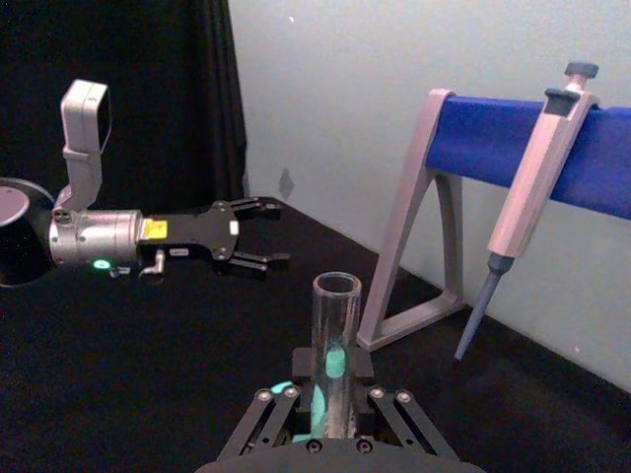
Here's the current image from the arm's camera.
Input: How far off is the point at column 34, row 118 from the point at column 220, row 122? Measure in cm.
Output: About 38.5 cm.
Input: Compute the depth of the point at column 441, row 374 in camera coordinates. Measure in cm.
Output: Close to 40.0 cm.
Input: The point at column 59, row 329 closer than 20 cm to the lens?
Output: No
Input: How far does the camera sit from the point at column 34, row 118? Measure in cm.
Output: 79.0 cm from the camera.
Input: Which is the far one, the point at column 312, row 30 or the point at column 220, row 122?
Output: Probably the point at column 220, row 122.
